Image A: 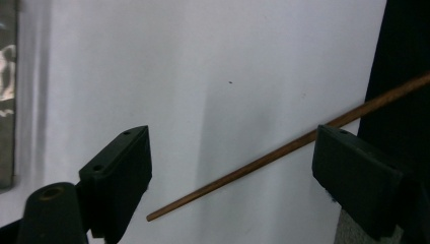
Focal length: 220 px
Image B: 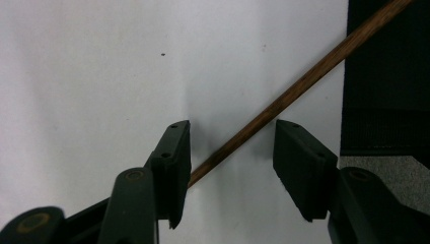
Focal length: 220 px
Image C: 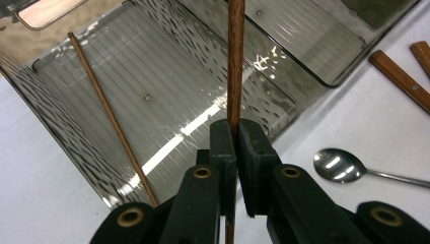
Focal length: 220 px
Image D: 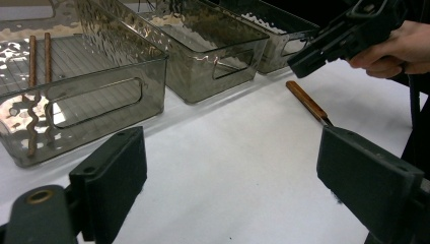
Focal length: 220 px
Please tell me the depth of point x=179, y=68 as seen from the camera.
Somewhere near 27.9 cm.
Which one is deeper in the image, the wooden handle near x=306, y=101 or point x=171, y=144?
The more distant is the wooden handle near x=306, y=101.
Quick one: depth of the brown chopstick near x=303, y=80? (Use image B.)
About 9.8 cm.
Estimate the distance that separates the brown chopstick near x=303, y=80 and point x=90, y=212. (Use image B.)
My estimate is 9.4 cm.
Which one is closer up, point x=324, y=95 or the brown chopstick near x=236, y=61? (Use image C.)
the brown chopstick near x=236, y=61
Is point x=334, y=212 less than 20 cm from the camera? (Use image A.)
yes
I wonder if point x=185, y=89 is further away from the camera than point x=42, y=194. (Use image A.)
yes
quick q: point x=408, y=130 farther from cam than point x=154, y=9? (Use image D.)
no
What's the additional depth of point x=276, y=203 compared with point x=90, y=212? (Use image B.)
5.7 cm, approximately.
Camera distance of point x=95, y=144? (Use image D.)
Close to 22.1 cm.
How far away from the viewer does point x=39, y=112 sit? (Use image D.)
It's about 16.9 cm away.
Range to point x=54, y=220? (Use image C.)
21.1 cm.
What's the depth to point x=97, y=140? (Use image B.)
It's about 11.7 cm away.
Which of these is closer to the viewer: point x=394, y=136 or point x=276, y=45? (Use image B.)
Point x=276, y=45.
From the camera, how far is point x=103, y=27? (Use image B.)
It's roughly 10.1 cm from the lens.
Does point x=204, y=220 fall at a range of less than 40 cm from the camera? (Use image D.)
yes
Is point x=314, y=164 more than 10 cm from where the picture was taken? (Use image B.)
no
